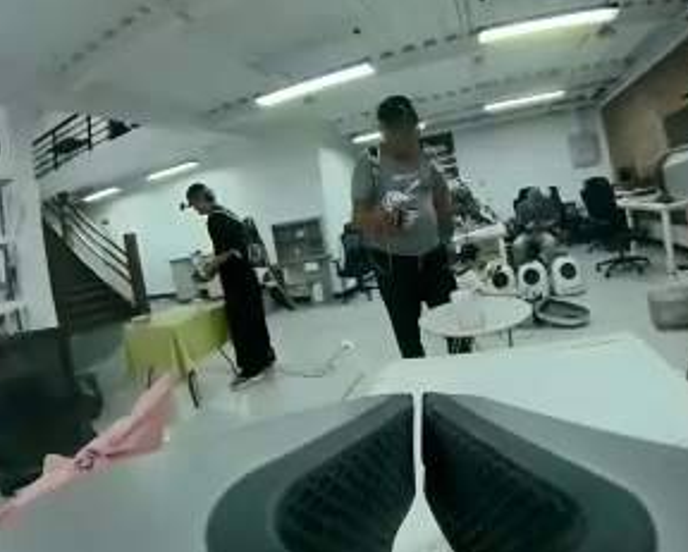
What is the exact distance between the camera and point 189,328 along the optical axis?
307.7cm

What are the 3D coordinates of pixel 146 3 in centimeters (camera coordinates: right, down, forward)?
(-162.3, -200.1, 224.2)

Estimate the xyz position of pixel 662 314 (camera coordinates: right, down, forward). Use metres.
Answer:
(2.541, 0.412, 2.292)

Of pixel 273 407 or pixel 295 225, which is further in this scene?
pixel 295 225

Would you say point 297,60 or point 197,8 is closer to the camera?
point 197,8

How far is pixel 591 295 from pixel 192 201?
427.3 cm

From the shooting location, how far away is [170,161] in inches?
217.68

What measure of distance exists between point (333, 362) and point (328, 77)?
9.207 ft

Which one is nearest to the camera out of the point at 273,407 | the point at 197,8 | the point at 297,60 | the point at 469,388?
the point at 469,388

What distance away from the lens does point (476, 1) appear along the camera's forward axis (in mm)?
2761

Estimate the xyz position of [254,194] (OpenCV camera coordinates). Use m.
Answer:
(-1.522, -1.328, 6.024)

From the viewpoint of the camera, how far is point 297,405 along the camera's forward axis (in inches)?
116.67

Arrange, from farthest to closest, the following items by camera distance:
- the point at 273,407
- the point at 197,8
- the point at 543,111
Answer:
the point at 543,111 > the point at 273,407 > the point at 197,8

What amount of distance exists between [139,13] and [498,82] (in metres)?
4.94

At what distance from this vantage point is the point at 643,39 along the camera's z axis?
11.150ft

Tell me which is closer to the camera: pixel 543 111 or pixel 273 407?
pixel 273 407

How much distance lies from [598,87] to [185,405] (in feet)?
23.09

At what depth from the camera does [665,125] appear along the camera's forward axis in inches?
125.47

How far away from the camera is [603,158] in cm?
482.5

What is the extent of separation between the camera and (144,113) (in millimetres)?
3923

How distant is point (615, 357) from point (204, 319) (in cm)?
318.7

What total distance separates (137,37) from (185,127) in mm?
2104

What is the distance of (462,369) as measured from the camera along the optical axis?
2.658 ft
